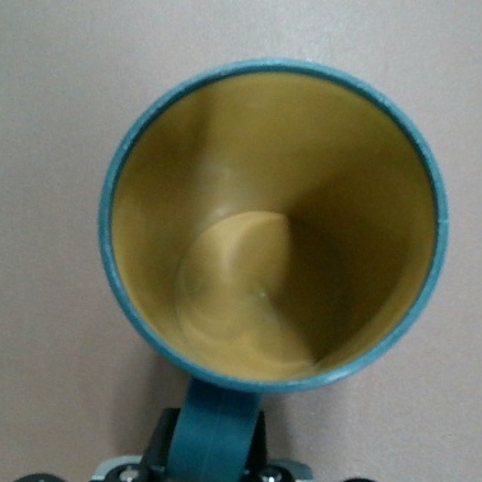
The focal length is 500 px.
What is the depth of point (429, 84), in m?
0.23
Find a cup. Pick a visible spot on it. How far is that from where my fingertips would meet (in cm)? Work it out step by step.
Where the fingertips would meet: at (212, 457), depth ≈ 16.4 cm
Cup: at (272, 217), depth ≈ 20.7 cm
Ahead = object depth − fingertip depth = 20.7 − 16.4 = 4.3 cm
Right of the fingertips ≈ 2.2 cm
Down from the fingertips ≈ -8.5 cm
Total distance = √(ahead² + right² + down²) = √(4.3² + 2.2² + (-8.5)²) = 9.8 cm
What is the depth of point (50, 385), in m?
0.20
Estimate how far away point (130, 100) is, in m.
0.23
